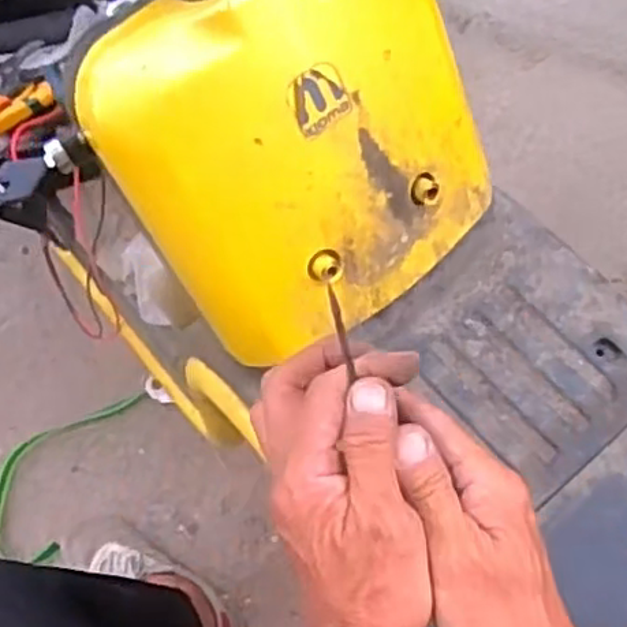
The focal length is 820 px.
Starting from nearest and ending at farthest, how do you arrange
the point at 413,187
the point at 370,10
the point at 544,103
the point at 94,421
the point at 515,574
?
the point at 515,574
the point at 370,10
the point at 413,187
the point at 94,421
the point at 544,103

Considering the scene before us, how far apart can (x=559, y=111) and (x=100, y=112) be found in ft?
3.467

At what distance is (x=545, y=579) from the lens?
0.348 m

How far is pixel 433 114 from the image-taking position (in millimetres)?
488

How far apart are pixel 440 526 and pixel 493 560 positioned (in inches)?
1.06

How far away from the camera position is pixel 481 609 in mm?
336

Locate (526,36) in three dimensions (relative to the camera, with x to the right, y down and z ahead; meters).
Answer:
(0.368, -0.476, 1.388)

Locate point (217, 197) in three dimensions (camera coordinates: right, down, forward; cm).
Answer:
(-5.0, -6.2, 45.1)

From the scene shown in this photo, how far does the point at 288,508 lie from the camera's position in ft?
1.154

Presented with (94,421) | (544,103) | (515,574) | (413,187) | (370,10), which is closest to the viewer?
(515,574)

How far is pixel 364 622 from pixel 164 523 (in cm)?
79.7

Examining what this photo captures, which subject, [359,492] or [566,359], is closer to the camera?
[359,492]

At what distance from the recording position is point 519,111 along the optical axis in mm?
1330

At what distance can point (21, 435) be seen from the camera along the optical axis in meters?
1.181

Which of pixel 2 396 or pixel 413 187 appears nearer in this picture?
pixel 413 187

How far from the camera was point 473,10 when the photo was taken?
1422 mm

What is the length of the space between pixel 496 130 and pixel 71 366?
754 millimetres

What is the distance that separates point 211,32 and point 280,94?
46mm

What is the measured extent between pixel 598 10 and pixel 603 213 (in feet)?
1.364

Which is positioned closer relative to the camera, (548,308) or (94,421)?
(548,308)

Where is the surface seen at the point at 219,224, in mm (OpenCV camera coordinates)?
(-51, -49, 463)

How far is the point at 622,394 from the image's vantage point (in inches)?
19.96

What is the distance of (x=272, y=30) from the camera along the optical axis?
409mm
